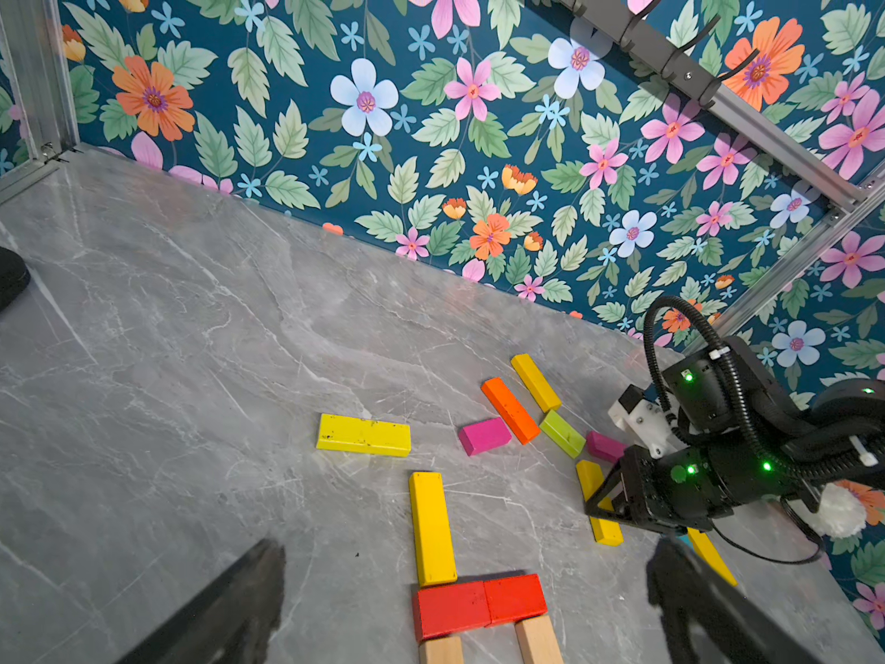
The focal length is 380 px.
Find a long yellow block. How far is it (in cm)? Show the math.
Location: (522, 361)
Opposite edges: (517, 355), (554, 409)
Size in the image = sqrt((554 - 517)**2 + (409 - 355)**2) = 65 px
True size ~ 9.0 cm
Distance from the camera = focal length * true size / size in the image = 380 * 9.0 / 65 = 52.6 cm
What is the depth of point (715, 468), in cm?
32.7
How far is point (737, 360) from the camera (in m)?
0.314
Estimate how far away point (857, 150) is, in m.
0.628
